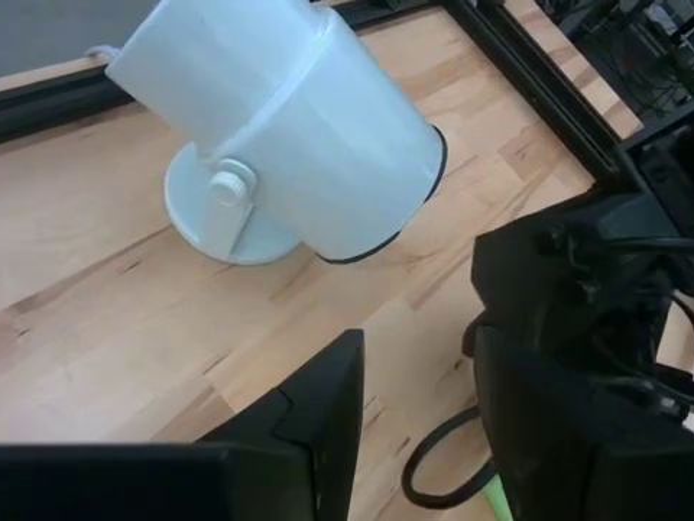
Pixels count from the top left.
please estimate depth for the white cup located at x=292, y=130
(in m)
0.217 m
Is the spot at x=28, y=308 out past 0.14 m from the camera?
Yes
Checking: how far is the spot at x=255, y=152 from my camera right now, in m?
0.220 m
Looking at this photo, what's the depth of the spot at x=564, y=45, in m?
0.642 m
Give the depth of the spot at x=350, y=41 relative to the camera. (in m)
0.227 m
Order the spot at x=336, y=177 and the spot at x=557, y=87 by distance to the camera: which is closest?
The spot at x=336, y=177
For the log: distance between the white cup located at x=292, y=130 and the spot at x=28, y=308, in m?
0.183 m
